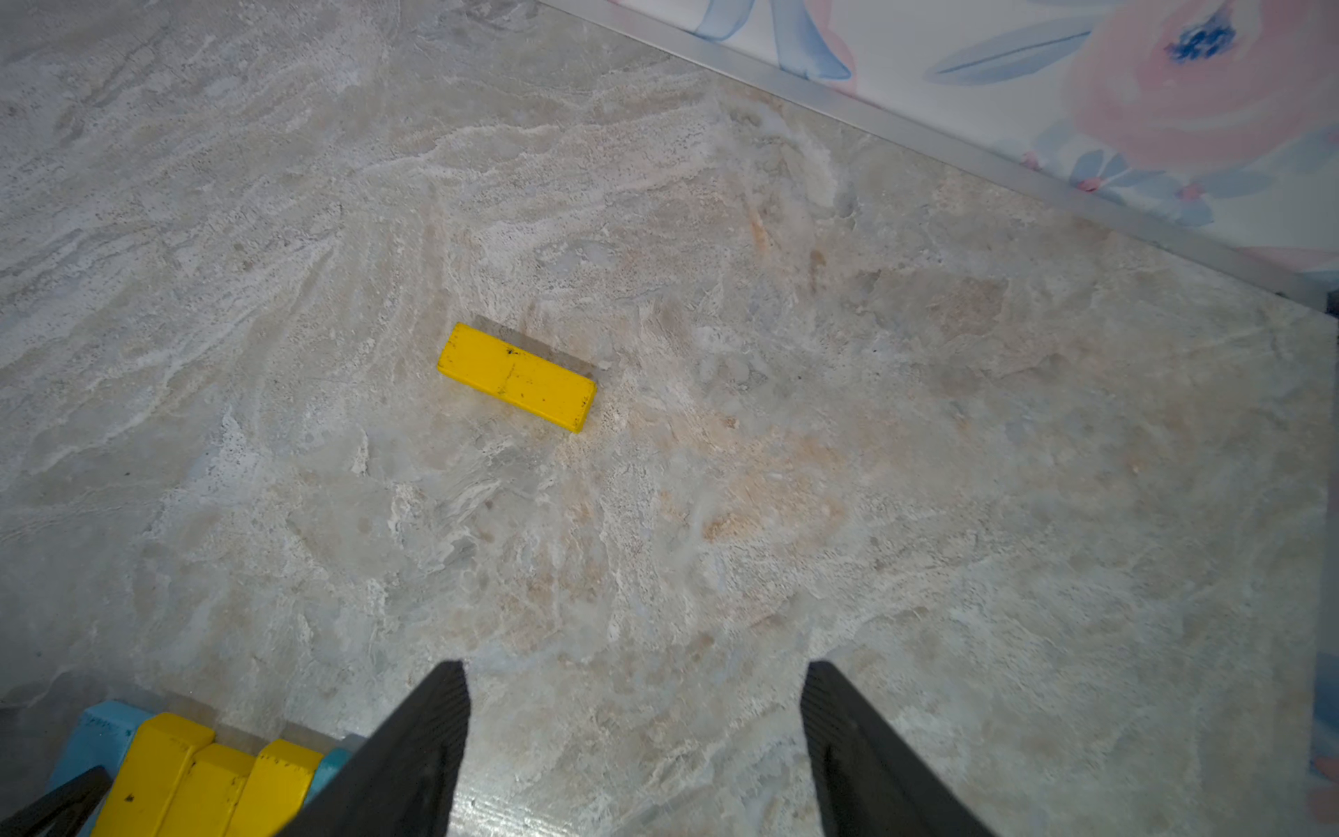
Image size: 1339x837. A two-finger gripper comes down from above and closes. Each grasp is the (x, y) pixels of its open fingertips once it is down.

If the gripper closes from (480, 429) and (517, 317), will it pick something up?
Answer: Yes

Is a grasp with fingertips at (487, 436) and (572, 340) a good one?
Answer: Yes

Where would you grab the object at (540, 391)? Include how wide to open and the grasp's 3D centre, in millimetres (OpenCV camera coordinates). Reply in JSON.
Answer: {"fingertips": [[503, 423], [538, 342]], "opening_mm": 52, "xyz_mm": [-74, -22, 287]}

